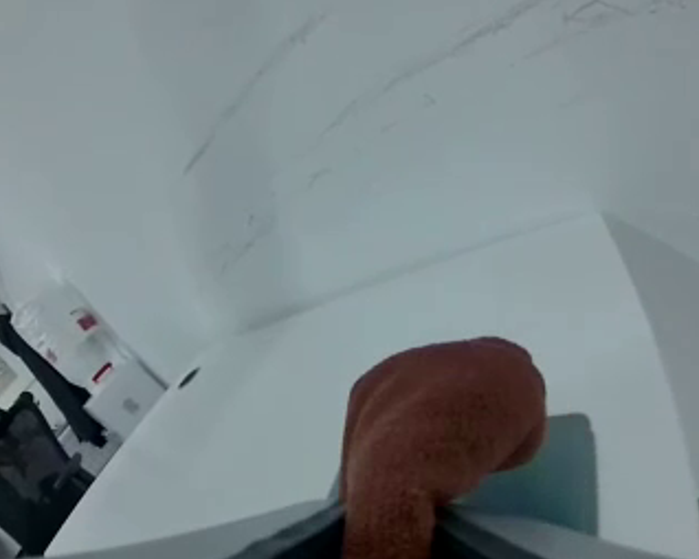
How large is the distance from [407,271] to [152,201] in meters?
0.542

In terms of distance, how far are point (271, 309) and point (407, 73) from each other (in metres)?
0.474

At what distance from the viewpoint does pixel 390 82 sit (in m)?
0.347

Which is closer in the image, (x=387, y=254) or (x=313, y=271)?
(x=387, y=254)

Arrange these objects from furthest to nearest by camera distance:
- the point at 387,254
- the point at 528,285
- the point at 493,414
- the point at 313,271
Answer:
1. the point at 313,271
2. the point at 387,254
3. the point at 528,285
4. the point at 493,414

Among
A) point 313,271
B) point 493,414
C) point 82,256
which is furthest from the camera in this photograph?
point 82,256

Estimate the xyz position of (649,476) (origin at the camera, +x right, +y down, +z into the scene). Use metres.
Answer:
(0.127, 0.078, 0.092)

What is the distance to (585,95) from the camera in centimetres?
26.3

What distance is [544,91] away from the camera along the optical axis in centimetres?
28.1

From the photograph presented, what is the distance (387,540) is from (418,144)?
0.377 metres

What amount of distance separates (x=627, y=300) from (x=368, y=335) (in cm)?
25.3

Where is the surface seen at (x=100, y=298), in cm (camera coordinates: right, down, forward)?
(-94.9, 3.8, 112.9)

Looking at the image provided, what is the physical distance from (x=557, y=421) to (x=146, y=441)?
0.691 metres

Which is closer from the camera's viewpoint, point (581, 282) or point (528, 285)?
point (581, 282)

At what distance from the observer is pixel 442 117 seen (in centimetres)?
34.2

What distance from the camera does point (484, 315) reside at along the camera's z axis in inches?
10.60

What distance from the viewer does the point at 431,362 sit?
0.372ft

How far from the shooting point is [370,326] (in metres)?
0.380

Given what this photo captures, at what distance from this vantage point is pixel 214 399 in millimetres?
497

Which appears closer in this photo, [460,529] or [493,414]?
[460,529]

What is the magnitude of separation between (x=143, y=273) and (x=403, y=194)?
75.2cm

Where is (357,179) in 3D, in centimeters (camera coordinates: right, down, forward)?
(0.9, -12.8, 42.8)

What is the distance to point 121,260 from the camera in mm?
866
